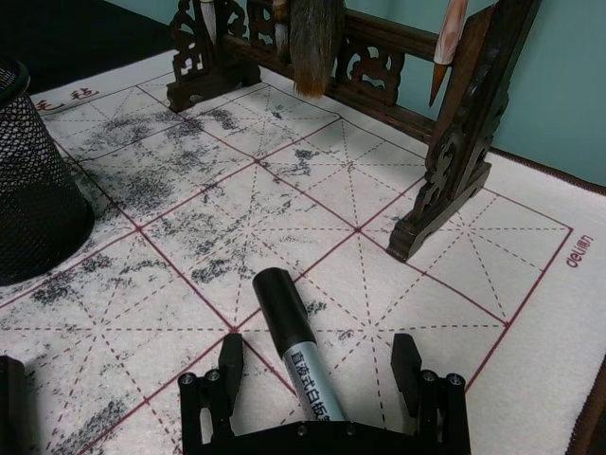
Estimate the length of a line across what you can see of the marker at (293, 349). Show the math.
Real size ≈ 1.9 cm
Edge pixels: (278, 355), (315, 341)
Size in the image = sqrt((315 - 278)^2 + (355 - 341)^2) = 40 px
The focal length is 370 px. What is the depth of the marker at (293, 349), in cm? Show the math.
Depth = focal length * real size / size in the image = 370 * 1.9 / 40 = 17.6 cm
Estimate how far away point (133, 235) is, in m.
0.241
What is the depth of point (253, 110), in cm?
35.7
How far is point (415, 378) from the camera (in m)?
0.139
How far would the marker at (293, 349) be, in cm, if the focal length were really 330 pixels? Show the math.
Depth = focal length * real size / size in the image = 330 * 1.9 / 40 = 15.7 cm
